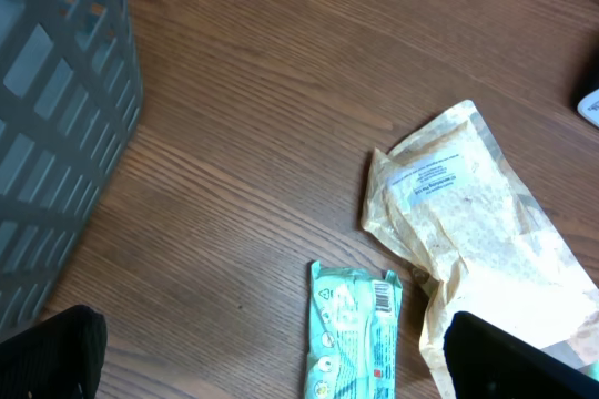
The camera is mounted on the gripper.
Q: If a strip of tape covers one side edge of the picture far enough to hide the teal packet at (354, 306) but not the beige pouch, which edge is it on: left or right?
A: left
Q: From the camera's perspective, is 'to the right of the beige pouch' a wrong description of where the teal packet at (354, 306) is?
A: yes
